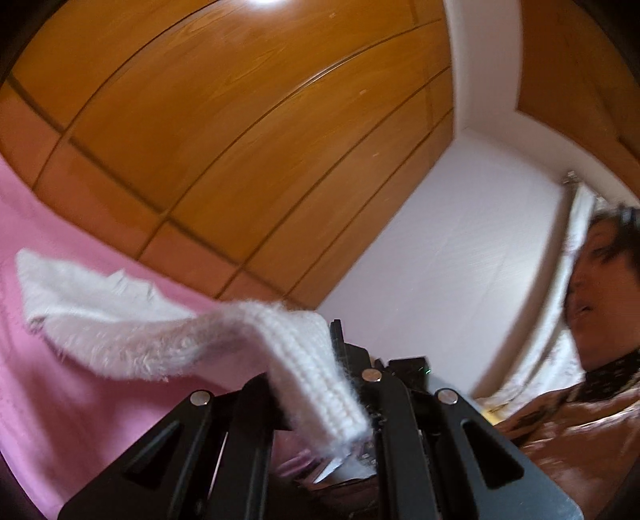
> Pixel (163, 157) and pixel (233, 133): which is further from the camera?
Pixel (233, 133) is deeper.
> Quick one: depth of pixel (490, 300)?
About 120.0 cm from the camera.
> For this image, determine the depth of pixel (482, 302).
121.5 cm from the camera.
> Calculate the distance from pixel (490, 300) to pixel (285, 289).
Close to 118.9 cm.
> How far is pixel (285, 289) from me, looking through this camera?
I'd estimate 116.8 cm.
